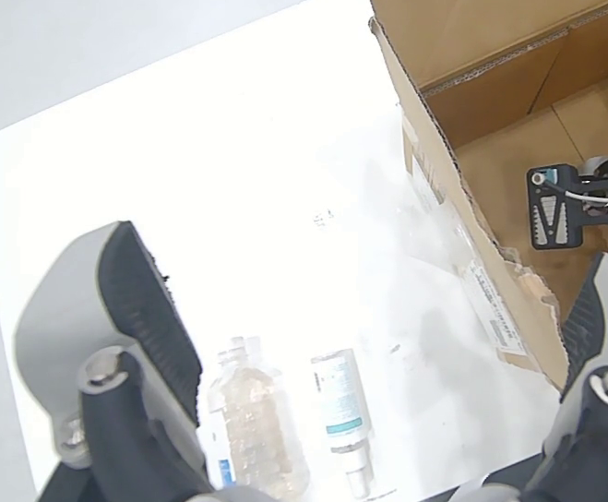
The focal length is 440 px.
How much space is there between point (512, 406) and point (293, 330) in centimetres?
24.4

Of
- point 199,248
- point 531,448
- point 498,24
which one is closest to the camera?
point 498,24

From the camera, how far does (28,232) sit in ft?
1.944

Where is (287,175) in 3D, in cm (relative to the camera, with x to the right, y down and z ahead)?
(-1.9, -8.9, 52.8)

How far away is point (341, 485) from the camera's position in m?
0.454

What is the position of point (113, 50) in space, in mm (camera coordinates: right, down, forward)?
(-525, -552, 1264)

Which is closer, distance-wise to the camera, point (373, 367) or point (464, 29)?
point (464, 29)

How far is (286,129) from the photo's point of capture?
0.538 meters

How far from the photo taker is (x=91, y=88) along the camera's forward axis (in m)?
1.260

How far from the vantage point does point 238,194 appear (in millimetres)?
537

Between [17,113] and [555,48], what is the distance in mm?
1391

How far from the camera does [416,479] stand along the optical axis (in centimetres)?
44.1

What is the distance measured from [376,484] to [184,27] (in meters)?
1.229

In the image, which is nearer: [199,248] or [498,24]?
[498,24]

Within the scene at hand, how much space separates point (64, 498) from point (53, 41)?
1521 mm

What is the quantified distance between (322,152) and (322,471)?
1.147 ft

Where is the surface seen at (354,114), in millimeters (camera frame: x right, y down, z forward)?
(60, -163, 521)

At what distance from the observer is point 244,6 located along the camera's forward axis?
121.6 centimetres

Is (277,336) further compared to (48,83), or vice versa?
(48,83)

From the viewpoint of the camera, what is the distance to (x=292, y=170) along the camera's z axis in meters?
0.527

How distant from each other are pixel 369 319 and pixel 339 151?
19.8cm

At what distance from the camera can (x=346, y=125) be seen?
0.521 metres

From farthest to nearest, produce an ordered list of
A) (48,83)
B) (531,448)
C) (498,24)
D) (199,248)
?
(48,83)
(199,248)
(531,448)
(498,24)
